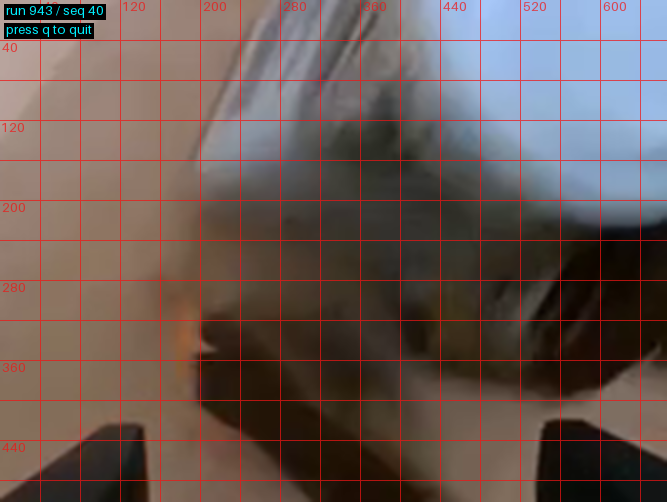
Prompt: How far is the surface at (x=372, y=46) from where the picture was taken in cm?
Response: 11.7

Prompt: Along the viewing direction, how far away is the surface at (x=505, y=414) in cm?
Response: 22.2

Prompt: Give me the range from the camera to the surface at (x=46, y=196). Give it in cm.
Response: 19.2

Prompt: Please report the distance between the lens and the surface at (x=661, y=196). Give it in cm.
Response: 10.9

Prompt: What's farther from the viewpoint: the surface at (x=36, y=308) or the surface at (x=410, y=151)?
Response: surface at (x=36, y=308)

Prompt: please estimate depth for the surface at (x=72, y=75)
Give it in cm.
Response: 19.4

